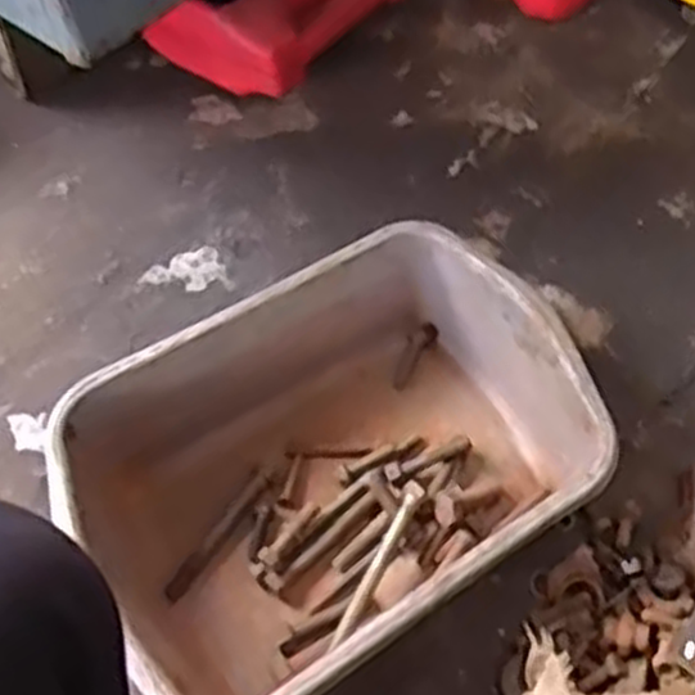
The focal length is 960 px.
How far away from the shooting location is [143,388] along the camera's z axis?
2.375 feet

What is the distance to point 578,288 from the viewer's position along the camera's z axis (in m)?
0.838

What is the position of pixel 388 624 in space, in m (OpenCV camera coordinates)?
(0.028, 0.161, 0.608)

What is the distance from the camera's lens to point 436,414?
0.788 metres

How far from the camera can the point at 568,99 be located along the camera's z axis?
933mm

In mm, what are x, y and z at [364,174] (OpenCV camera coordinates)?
(16, -164, 909)

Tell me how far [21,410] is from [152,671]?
0.303 m

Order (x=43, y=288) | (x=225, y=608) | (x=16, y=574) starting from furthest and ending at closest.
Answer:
(x=43, y=288), (x=225, y=608), (x=16, y=574)

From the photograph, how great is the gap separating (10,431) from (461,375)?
1.147 ft

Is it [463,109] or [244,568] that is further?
[463,109]

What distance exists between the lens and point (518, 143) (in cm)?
91.8

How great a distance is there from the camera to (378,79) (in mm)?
952

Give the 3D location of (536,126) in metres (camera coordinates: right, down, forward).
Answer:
(0.185, -0.217, 0.922)

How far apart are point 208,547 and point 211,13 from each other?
459 millimetres

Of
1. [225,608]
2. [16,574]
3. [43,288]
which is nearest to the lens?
[16,574]

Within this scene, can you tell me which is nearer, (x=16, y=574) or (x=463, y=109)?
(x=16, y=574)

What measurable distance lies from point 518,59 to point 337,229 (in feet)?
0.890

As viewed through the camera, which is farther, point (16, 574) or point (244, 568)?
point (244, 568)

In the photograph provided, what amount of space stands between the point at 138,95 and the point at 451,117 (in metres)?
0.313

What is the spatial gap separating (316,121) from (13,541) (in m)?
0.673

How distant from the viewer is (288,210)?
893 millimetres

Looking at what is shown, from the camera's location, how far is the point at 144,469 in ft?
2.559

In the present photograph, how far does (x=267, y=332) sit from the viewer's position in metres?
0.749
